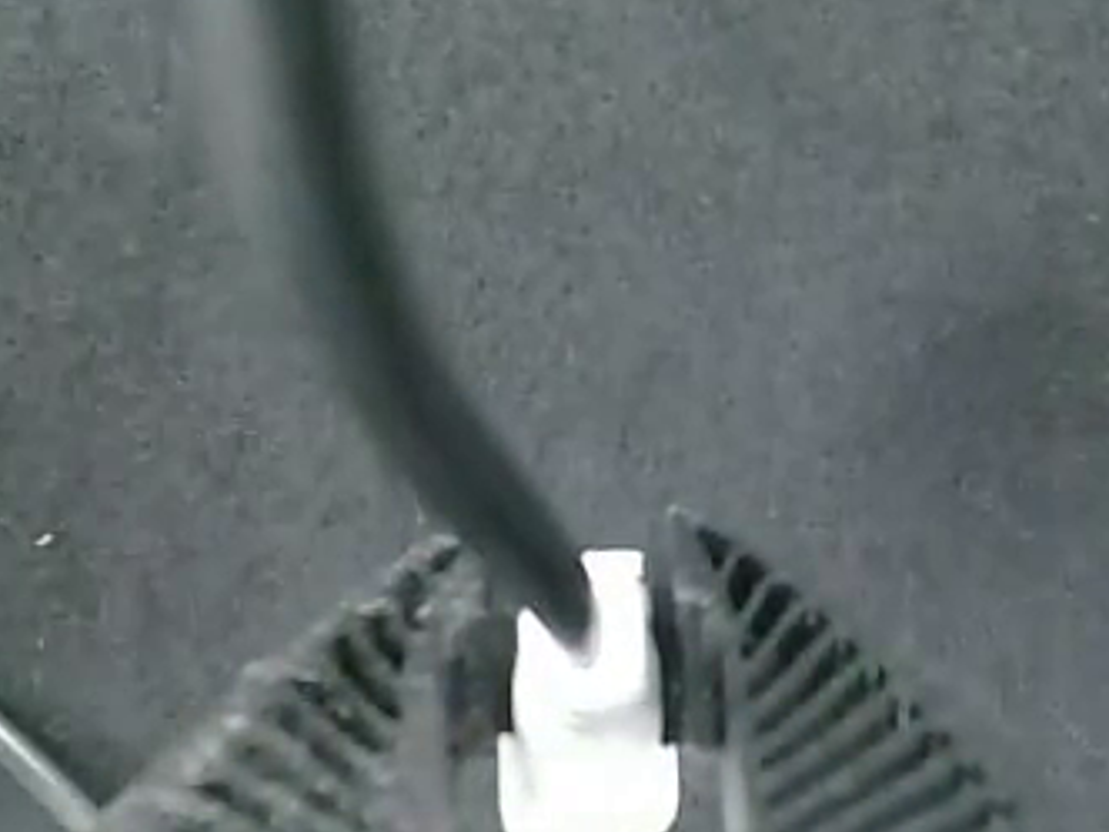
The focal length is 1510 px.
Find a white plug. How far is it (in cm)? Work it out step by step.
Pixel: (589, 770)
Edges: (515, 714), (660, 691)
Apparent size = sqrt((660 - 515)**2 + (714 - 691)**2) = 147 px
Real size ~ 1.2 cm
Depth = focal length * real size / apparent size = 1510 * 1.2 / 147 = 12.3 cm
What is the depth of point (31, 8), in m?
0.20
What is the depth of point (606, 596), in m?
0.12
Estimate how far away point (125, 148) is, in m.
0.20
